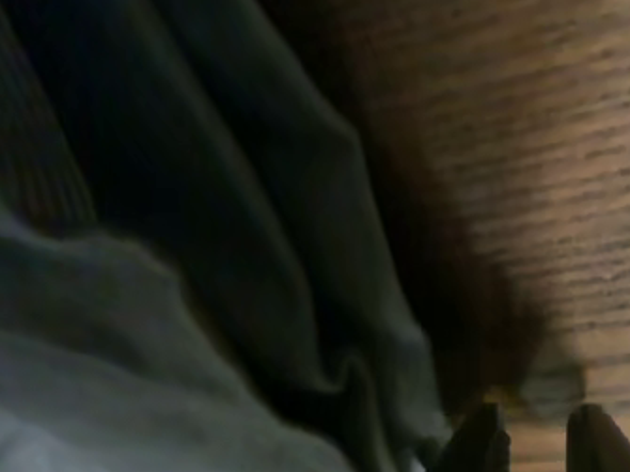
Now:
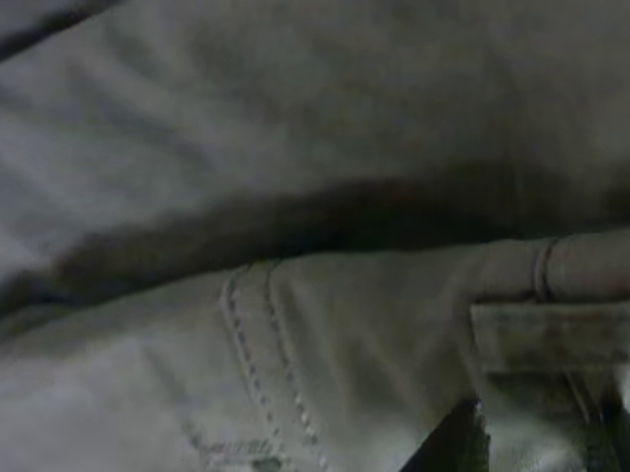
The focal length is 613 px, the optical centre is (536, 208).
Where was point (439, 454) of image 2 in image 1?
on the gripper
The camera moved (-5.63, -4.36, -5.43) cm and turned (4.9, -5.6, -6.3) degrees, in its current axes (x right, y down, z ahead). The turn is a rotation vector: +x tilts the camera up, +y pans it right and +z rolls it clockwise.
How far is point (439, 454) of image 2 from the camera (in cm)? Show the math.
In image 1: it moves with the camera, so can't triangulate
Estimated depth ≈ 7.4 cm
